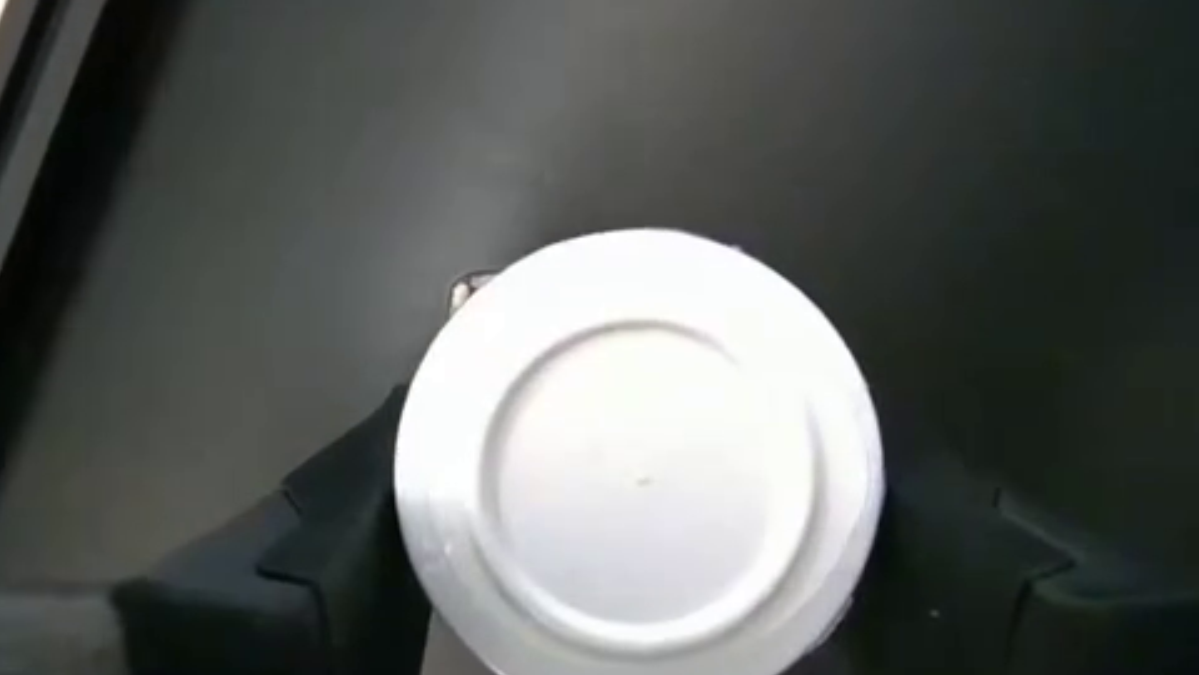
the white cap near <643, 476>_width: 4 centimetres.
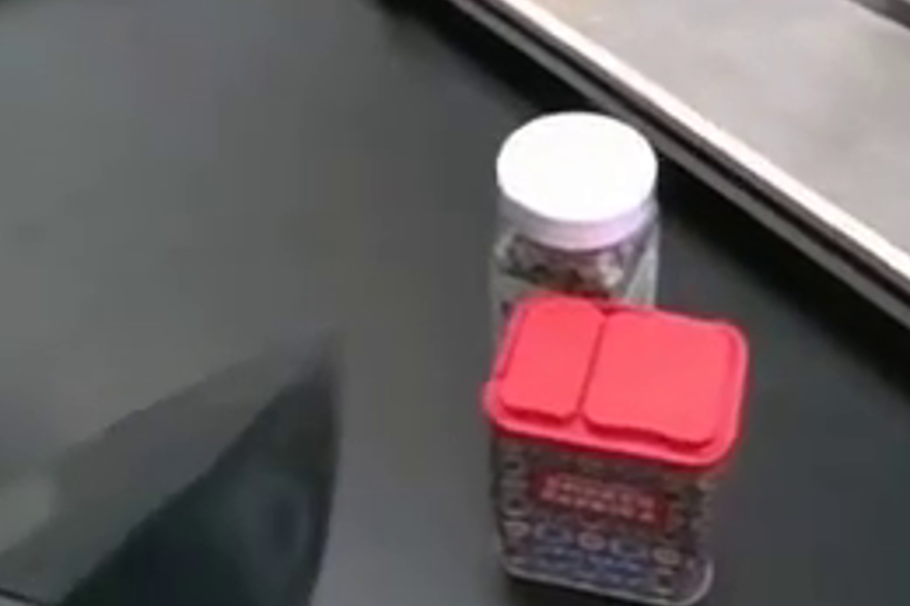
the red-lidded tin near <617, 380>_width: 6 centimetres.
